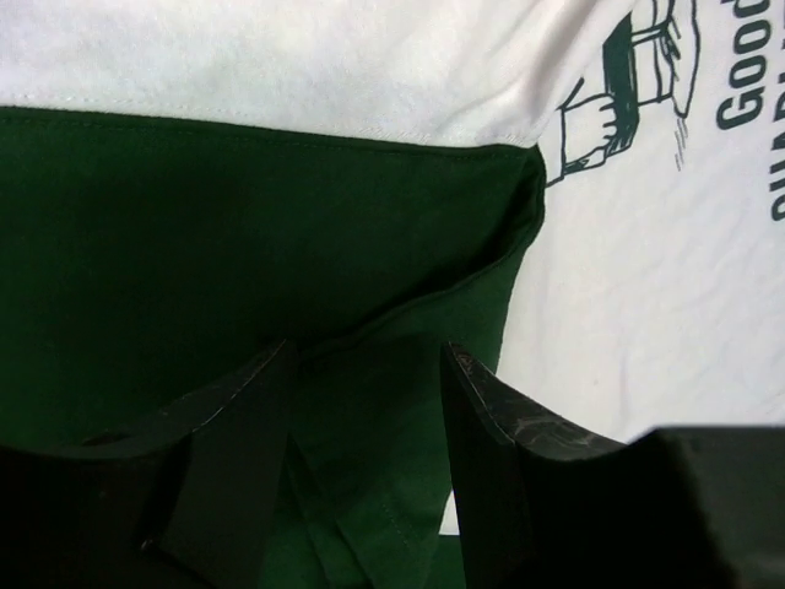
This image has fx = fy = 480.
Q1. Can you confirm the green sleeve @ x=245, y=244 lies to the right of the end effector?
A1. No.

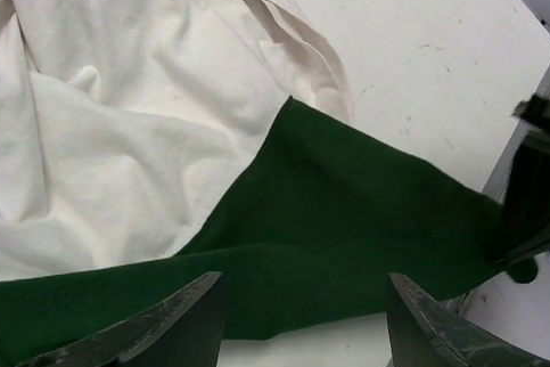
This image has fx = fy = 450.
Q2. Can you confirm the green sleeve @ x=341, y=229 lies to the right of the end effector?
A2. Yes.

